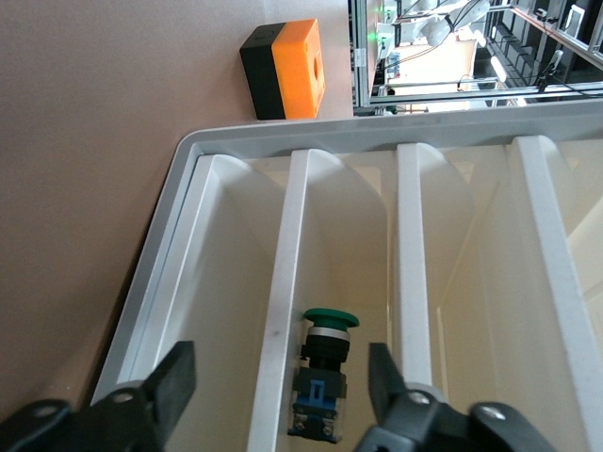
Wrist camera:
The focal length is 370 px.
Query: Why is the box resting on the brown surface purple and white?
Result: It's actually orange and black, not purple and white.
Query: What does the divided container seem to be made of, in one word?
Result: Plastic
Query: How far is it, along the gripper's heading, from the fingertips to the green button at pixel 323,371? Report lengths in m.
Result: 0.060 m
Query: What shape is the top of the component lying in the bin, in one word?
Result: Round
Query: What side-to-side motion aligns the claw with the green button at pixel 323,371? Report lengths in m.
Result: right 0.022 m
